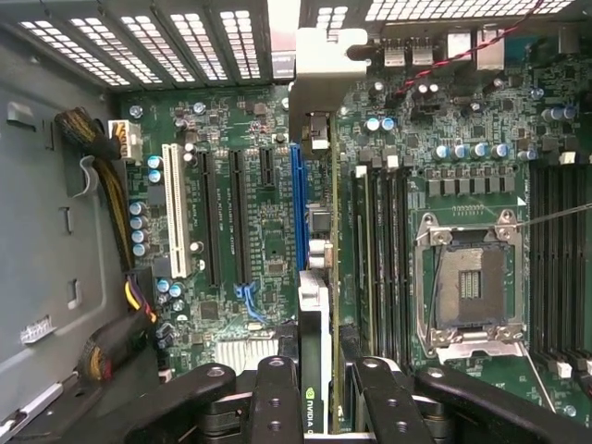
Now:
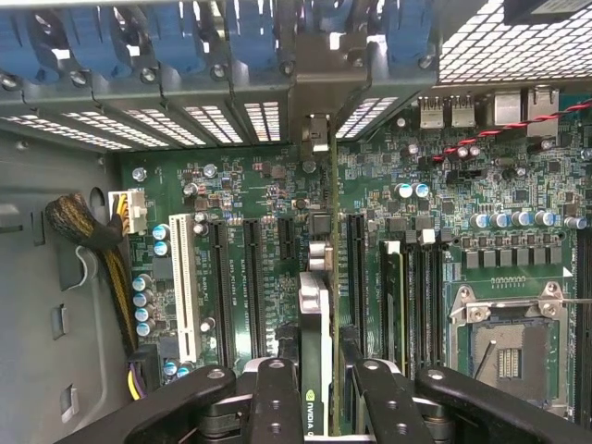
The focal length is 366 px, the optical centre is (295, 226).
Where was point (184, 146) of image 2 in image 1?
[176, 84]
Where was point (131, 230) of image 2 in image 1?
[128, 155]
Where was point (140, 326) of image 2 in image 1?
[136, 246]
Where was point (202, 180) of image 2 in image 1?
[192, 117]
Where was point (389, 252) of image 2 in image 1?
[358, 175]
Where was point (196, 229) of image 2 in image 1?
[186, 157]
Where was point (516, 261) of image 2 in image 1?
[474, 189]
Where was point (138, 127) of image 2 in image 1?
[133, 46]
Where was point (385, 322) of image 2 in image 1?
[356, 245]
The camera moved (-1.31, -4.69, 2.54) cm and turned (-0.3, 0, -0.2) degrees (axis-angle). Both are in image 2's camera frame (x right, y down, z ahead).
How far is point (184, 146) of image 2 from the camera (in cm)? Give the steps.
Same point in image 1: (176, 84)
Lens distortion: small
With the camera's turn undone = (176, 84) rotated by (0.3, 0, 0.2) degrees = (176, 81)
Disparity in y = 81 - 146 = -65 px
Pixels from centre = 81 - 226 = -145 px
Depth = (focal length * move down - pixels from centre * move ahead) / disparity = (366 * (-4.69) - (-145) * 2.54) / (-65) = (-1716.54 - (-368.3)) / (-65) = -1348.24 / (-65) = 20.7 cm
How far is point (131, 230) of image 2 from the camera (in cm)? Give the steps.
Same point in image 1: (128, 155)
Lens distortion: small
With the camera's turn undone = (128, 155) rotated by (0.3, 0, 0.2) degrees = (128, 152)
Disparity in y = 152 - 230 = -78 px
Pixels from centre = 152 - 226 = -74 px
Depth = (focal length * move down - pixels from centre * move ahead) / disparity = (366 * (-4.69) - (-74) * 2.54) / (-78) = (-1716.54 - (-187.96)) / (-78) = -1528.58 / (-78) = 19.6 cm
